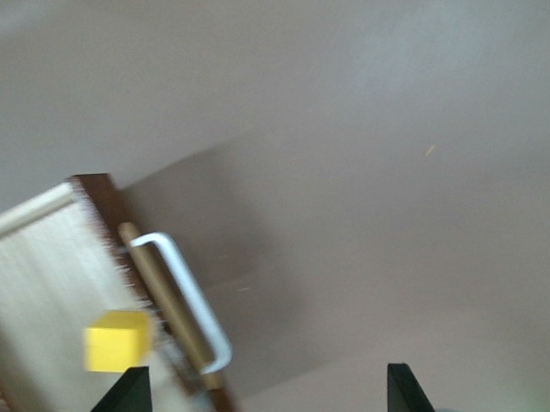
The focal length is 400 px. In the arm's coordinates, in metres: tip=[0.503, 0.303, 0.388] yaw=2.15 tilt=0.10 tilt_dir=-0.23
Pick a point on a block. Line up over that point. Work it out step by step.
Block: pixel (118, 341)
Spot straight below the gripper: (305, 217)
Offset right in the picture ≈ -0.192 m
Offset up in the picture ≈ -0.105 m
Picture right, in the arm's axes = (cos(yaw), sin(yaw)) = (cos(2.15), sin(2.15)) = (-0.547, 0.837)
Picture up, in the arm's axes = (-sin(yaw), cos(yaw)) = (-0.837, -0.547)
Move = offset right * picture right + offset up * picture up = -0.192 * (-0.547, 0.837) + (-0.105) * (-0.837, -0.547) = (0.193, -0.103) m
New position = tip + move = (0.503, 0.303) + (0.193, -0.103) = (0.696, 0.200) m
Distance to move = sqrt(0.193^2 + (-0.103)^2) = 0.219 m
Lined up already (within 0.02 m)? 0.219 >= 0.02, so no
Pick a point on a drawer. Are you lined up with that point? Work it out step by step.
Drawer: pixel (22, 287)
Spot straight below the gripper: (305, 217)
Offset right in the picture ≈ -0.319 m
Offset up in the picture ≈ -0.059 m
Picture right, in the arm's axes = (cos(yaw), sin(yaw)) = (cos(2.15), sin(2.15)) = (-0.547, 0.837)
Picture up, in the arm's axes = (-sin(yaw), cos(yaw)) = (-0.837, -0.547)
Move = offset right * picture right + offset up * picture up = -0.319 * (-0.547, 0.837) + (-0.059) * (-0.837, -0.547) = (0.224, -0.235) m
New position = tip + move = (0.503, 0.303) + (0.224, -0.235) = (0.727, 0.068) m
Distance to move = sqrt(0.224^2 + (-0.235)^2) = 0.325 m
Lined up (within 0.02 m)? 0.325 >= 0.02, so no
